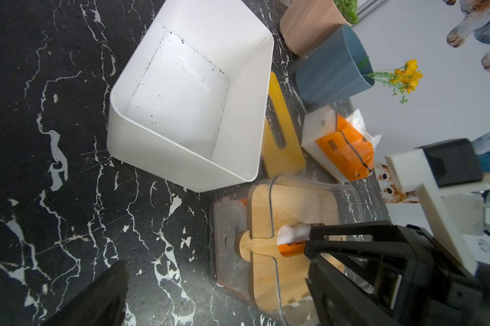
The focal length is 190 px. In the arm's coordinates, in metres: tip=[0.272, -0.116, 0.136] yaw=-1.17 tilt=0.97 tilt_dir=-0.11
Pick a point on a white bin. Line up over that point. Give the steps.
White bin: at (189, 94)
Where the gripper would land: (151, 251)
Gap right in the image ≈ 0.028 m
Gap up in the image ≈ 0.190 m
Image right, in the arm's axes = (cos(yaw), sin(yaw)) = (cos(-1.17), sin(-1.17)) = (0.390, -0.921)
Image up, in the arm's axes = (-sin(yaw), cos(yaw)) = (0.921, 0.390)
Move = gap right × image right + gap up × image up = 0.028 × (0.390, -0.921) + 0.190 × (0.921, 0.390) = (0.186, 0.048) m
New position = tip + move = (0.272, -0.116) + (0.186, 0.048) = (0.458, -0.068) m
Distance to move = √(0.186² + 0.048²) = 0.192 m
Lined up to begin with (within 0.02 m)? 0.192 ≥ 0.02, so no
